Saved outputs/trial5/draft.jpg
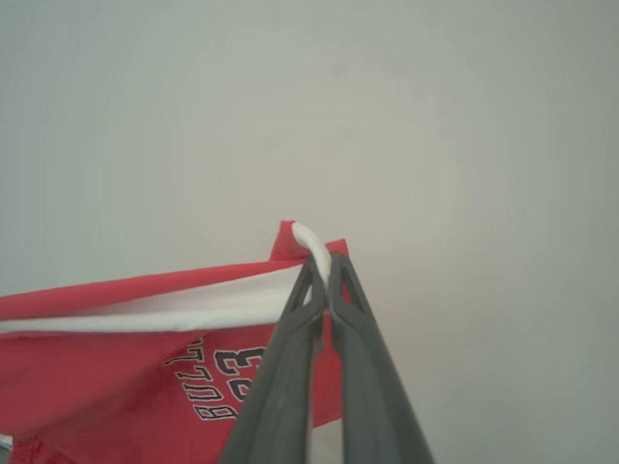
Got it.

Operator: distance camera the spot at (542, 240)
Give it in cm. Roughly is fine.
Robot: Close to 26cm.
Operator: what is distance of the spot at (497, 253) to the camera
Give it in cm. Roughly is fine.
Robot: The spot at (497, 253) sits about 28cm away.
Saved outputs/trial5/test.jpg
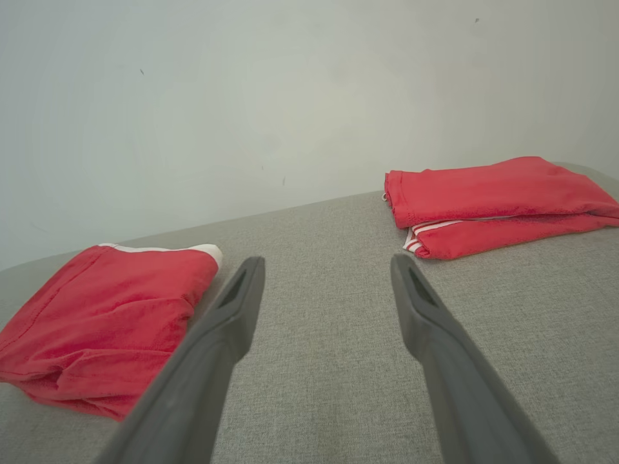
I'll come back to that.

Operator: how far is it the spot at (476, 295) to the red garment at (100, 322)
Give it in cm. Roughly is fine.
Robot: Roughly 28cm in a straight line.
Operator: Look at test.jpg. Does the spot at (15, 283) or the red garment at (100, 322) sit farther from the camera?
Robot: The spot at (15, 283) is deeper.
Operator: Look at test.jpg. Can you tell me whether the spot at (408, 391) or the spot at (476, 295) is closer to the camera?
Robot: The spot at (408, 391) is nearer the lens.
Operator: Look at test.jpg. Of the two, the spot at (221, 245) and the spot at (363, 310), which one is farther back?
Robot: The spot at (221, 245) is more distant.
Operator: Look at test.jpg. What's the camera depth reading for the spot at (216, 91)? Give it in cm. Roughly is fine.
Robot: Approximately 60cm.
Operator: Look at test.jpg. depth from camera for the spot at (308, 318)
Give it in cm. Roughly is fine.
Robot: Looks like 25cm.
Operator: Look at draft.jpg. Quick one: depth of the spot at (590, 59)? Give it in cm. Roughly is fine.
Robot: It's roughly 27cm from the lens.
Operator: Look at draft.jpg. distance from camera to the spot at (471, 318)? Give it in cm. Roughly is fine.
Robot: About 32cm.
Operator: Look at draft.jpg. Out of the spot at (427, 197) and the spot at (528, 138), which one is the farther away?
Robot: I think the spot at (427, 197).
